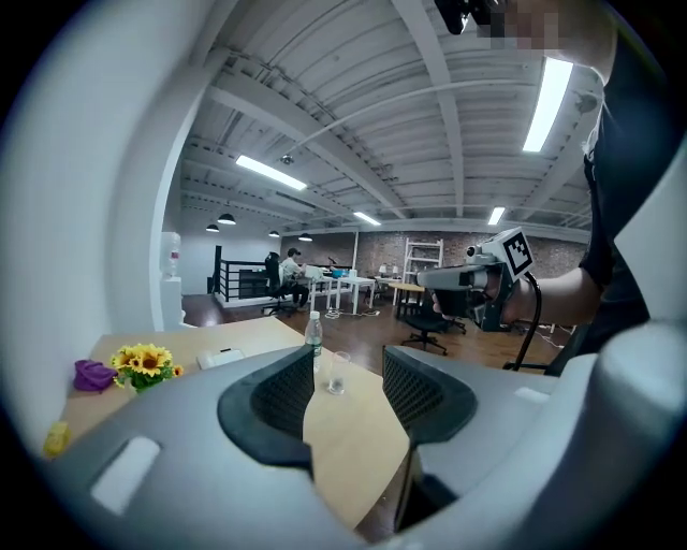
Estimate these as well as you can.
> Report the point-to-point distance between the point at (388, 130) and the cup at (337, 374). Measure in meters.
2.70
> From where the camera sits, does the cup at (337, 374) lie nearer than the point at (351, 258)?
Yes
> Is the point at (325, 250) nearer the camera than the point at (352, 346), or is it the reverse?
point at (352, 346)
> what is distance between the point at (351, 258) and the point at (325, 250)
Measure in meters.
1.05
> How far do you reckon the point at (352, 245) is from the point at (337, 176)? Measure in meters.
2.76
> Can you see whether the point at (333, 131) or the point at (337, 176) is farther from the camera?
point at (337, 176)
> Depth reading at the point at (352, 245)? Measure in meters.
5.71
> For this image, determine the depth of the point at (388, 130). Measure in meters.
1.78
